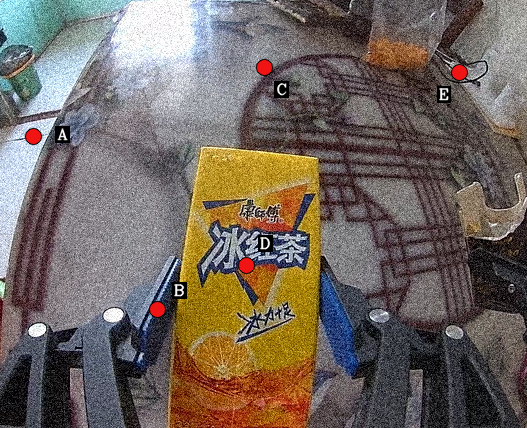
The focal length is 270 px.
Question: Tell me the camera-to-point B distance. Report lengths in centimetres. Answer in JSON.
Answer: {"estimate_cm": 8.4}

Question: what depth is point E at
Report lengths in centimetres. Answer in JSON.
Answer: {"estimate_cm": 45.4}

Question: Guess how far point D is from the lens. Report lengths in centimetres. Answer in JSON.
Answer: {"estimate_cm": 10.5}

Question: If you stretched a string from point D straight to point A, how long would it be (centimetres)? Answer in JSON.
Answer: {"estimate_cm": 164.1}

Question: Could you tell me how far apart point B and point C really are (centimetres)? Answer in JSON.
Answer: {"estimate_cm": 34.7}

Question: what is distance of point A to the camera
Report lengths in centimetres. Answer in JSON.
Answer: {"estimate_cm": 106.4}

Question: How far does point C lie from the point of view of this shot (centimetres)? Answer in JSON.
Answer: {"estimate_cm": 33.8}

